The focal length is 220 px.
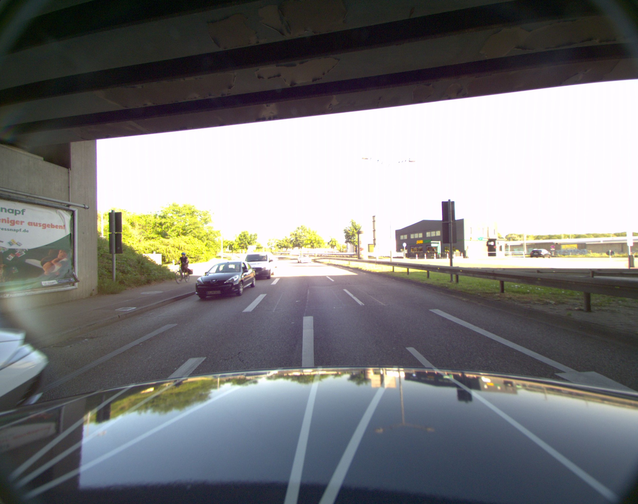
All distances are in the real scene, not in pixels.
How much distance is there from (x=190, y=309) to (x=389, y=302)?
6.71 metres

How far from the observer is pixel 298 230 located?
59893mm

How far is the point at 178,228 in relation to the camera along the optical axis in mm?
50488

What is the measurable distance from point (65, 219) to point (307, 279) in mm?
10869

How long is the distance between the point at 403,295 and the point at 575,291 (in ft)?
14.5

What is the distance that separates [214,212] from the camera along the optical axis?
56692 mm

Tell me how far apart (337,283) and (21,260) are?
11188mm

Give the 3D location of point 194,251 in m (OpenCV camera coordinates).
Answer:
(-25.14, -0.56, 44.79)

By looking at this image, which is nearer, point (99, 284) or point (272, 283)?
point (99, 284)

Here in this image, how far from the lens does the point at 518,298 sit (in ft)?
21.9

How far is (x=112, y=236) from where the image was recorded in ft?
31.6

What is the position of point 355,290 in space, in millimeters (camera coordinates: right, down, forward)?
(1525, 1576, 9748)

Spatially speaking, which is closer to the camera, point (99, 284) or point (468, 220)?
point (99, 284)

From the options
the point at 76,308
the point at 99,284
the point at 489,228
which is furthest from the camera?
the point at 489,228

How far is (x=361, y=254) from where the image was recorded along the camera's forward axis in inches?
1268

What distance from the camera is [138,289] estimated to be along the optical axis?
10.6 meters

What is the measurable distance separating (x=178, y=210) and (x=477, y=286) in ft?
196

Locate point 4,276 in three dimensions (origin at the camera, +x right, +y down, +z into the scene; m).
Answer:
(-8.32, 0.58, 5.90)

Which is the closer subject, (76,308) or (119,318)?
(119,318)

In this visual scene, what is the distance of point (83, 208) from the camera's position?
26.2 ft

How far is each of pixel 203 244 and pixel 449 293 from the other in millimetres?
50176

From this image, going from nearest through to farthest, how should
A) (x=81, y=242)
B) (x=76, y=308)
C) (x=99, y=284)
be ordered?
(x=76, y=308) < (x=81, y=242) < (x=99, y=284)

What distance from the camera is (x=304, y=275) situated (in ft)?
57.2
